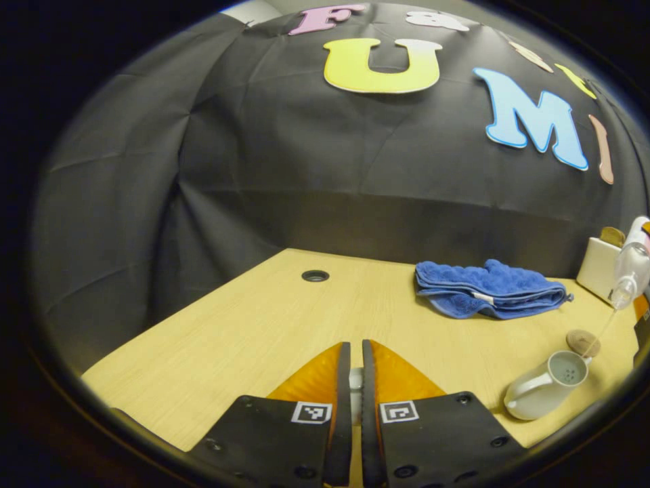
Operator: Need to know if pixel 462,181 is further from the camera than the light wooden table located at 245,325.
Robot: yes
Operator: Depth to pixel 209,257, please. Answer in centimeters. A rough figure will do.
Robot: 61cm
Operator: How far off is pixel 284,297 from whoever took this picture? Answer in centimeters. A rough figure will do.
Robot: 34cm
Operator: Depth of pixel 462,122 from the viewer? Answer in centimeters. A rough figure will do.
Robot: 35cm
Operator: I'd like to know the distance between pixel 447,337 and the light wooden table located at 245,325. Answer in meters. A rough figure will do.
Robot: 0.27m
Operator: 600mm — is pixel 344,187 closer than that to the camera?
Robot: yes
